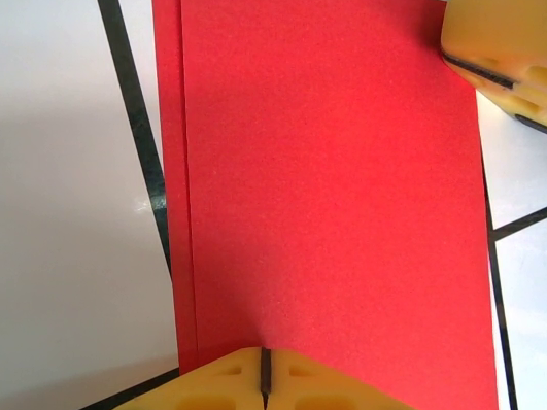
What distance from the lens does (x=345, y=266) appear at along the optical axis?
0.347 feet

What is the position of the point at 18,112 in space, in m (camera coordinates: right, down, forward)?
(-0.046, -0.017, 0.072)

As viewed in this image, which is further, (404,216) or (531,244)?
(531,244)

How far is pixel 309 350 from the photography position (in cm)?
10.1

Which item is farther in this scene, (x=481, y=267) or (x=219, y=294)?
(x=481, y=267)

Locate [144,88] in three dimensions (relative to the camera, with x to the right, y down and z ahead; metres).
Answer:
(-0.026, -0.024, 0.082)

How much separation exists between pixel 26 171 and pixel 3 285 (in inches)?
0.83

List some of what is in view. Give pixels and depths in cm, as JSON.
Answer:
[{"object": "white gridded tabletop", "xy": [25, 178], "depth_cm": 7.2}]

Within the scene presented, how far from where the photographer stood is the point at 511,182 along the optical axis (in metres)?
0.138

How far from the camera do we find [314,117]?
0.331ft

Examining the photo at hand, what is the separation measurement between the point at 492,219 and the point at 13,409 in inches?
5.45

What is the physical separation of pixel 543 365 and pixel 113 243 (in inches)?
6.15

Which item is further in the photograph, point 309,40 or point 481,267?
point 481,267

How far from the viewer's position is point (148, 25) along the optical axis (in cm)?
8.3

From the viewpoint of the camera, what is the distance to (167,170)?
0.084m

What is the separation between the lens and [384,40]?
11.1 centimetres

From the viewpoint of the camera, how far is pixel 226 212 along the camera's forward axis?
0.090m

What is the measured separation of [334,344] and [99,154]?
0.072 metres
